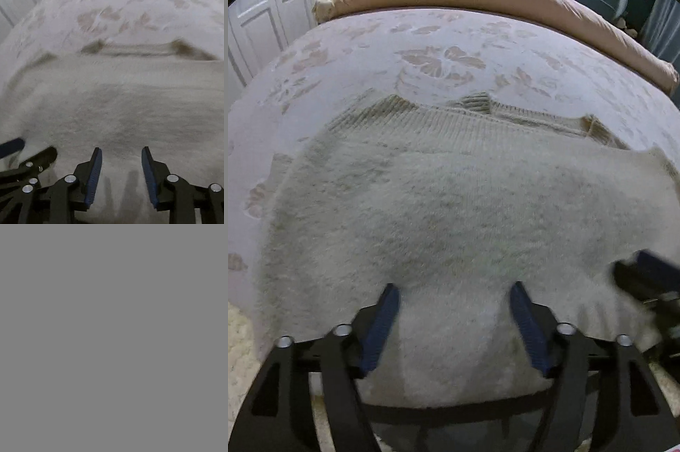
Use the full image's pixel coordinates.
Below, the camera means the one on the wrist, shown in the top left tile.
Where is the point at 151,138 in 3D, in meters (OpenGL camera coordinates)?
(0.046, -0.030, -0.165)

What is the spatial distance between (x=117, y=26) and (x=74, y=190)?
0.307 m

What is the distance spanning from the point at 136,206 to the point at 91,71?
0.201 meters

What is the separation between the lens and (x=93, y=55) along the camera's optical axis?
0.248 meters

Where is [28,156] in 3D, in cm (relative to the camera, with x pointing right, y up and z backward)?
(-13.2, -6.9, -19.4)

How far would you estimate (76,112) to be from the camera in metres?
0.200

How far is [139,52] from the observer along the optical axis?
8.88 inches

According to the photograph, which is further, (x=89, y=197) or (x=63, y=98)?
(x=63, y=98)

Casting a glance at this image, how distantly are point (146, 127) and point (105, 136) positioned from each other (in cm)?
5.1

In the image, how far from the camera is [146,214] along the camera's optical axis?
130mm

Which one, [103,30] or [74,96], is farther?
[103,30]

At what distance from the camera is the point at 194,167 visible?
137mm

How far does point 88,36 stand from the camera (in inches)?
11.11

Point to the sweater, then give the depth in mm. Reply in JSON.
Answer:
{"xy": [134, 106], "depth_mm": 185}

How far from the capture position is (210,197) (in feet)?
0.187

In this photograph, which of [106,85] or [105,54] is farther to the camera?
[105,54]

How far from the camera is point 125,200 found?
143mm

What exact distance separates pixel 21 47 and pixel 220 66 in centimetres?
49.2
